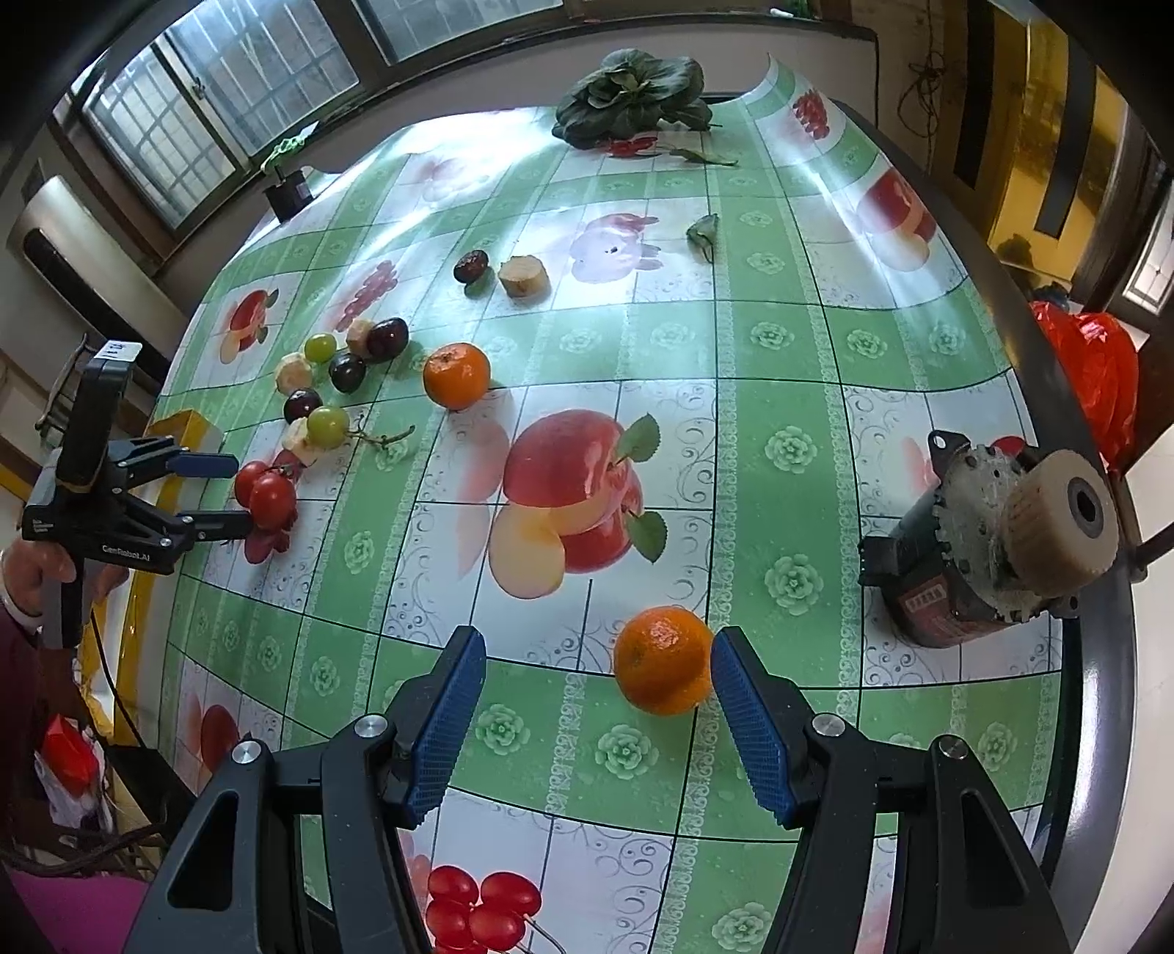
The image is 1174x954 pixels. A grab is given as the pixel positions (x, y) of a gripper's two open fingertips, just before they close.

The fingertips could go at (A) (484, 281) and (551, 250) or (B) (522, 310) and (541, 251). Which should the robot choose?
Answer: B

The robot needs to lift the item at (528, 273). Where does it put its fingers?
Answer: [[489, 296], [560, 265]]

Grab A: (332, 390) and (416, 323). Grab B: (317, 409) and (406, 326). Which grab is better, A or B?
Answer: A

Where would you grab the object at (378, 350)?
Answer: [[330, 404], [421, 319]]

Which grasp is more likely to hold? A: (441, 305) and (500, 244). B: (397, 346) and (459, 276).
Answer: A

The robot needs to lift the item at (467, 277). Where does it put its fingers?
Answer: [[439, 290], [511, 257]]

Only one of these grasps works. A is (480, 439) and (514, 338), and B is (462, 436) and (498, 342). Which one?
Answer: B

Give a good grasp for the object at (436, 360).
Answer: [[421, 420], [508, 356]]

